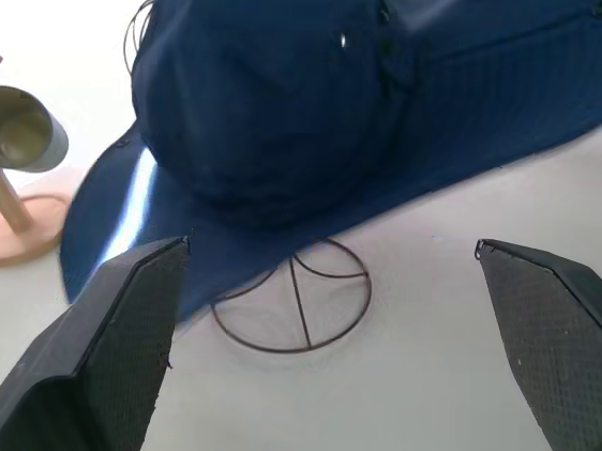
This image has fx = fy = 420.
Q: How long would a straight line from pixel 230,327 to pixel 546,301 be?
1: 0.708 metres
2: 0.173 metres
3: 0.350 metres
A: 3
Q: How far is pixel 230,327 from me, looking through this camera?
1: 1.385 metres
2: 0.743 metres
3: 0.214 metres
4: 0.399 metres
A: 4
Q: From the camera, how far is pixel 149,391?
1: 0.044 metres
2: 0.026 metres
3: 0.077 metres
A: 3
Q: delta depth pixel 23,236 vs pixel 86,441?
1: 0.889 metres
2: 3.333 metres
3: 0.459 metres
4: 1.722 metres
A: 3
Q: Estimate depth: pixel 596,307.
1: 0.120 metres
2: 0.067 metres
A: 2
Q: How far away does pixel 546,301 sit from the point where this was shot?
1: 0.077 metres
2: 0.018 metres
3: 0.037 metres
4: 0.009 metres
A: 1
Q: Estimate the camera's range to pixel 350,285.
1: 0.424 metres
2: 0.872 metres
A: 1
